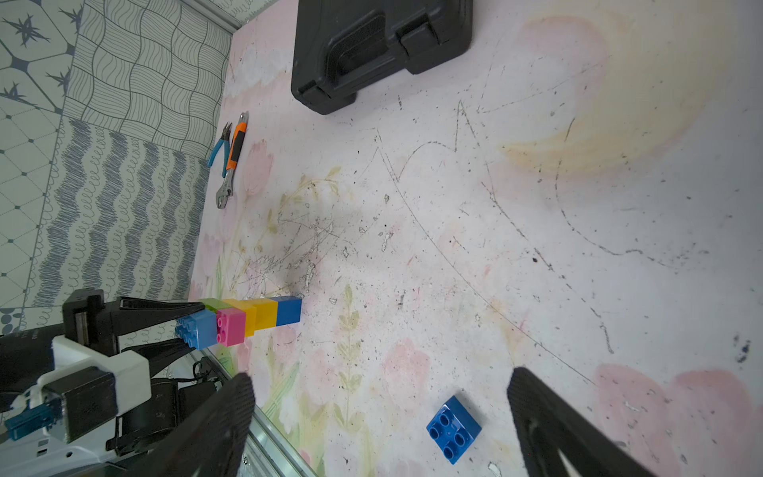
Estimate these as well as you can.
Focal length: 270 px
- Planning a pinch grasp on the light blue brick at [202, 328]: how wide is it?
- 4.4 centimeters.
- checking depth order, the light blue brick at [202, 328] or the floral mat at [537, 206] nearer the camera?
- The floral mat.
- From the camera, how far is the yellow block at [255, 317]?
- 32.3 centimeters.
